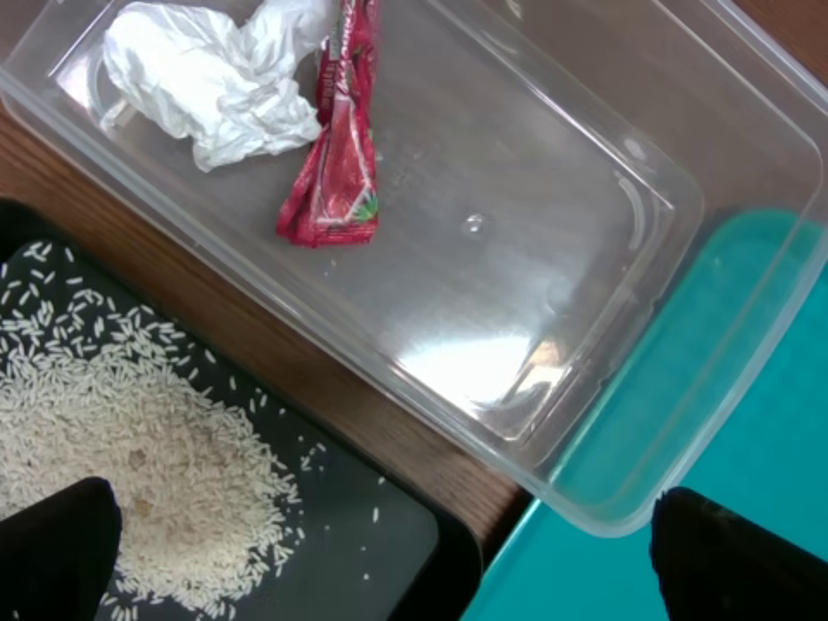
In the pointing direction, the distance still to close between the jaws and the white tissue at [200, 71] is 170 millimetres.
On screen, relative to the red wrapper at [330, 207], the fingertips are lower.
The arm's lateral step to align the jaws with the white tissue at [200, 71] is 74 millimetres left.
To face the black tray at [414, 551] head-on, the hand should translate 13 millimetres right and 157 millimetres down.
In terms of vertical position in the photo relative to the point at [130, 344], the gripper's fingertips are further down.
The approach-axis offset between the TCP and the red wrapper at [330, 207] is 181 millimetres.
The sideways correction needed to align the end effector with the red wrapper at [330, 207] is 27 millimetres left.
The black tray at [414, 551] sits 279 millimetres from the camera.
